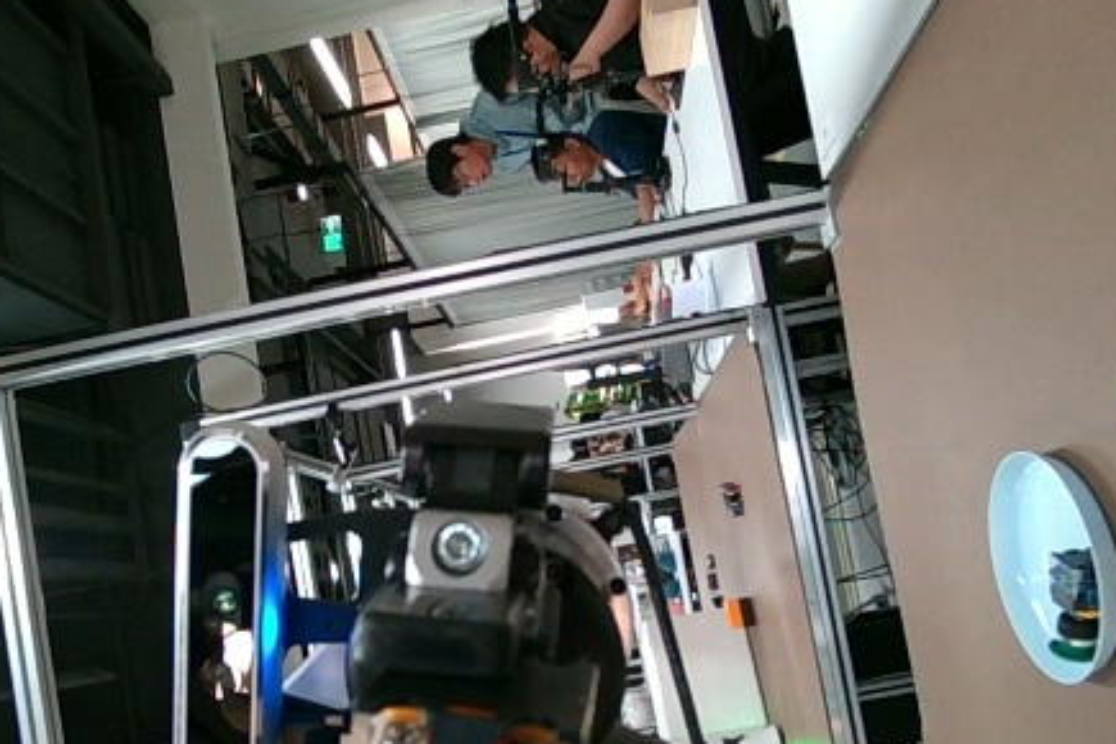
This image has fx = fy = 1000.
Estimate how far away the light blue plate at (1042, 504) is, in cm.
77.9
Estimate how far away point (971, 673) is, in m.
1.056
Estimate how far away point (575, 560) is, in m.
0.290
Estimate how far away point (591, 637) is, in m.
0.286
